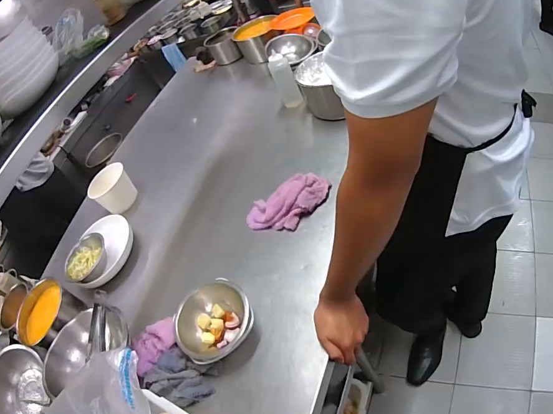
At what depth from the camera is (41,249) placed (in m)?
1.997

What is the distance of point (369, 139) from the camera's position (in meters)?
0.415

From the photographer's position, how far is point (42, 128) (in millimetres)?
516

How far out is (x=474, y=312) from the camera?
123.8cm

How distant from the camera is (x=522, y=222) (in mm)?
1634

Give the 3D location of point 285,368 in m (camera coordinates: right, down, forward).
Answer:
(0.015, 0.290, 0.646)

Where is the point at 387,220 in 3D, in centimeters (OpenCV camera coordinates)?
(15.2, 1.8, 51.1)

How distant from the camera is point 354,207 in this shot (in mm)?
496

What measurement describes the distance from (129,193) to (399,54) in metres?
1.018

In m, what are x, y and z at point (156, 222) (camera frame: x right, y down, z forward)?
(-0.344, 0.039, 1.063)

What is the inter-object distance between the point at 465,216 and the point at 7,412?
1.173m

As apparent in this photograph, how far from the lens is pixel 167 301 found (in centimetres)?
85.6

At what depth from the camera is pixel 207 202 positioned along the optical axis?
41.24 inches

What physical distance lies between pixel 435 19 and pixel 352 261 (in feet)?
1.258

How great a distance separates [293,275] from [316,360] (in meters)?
0.190

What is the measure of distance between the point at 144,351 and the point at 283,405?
33.4 centimetres

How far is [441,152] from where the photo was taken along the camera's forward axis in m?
0.520
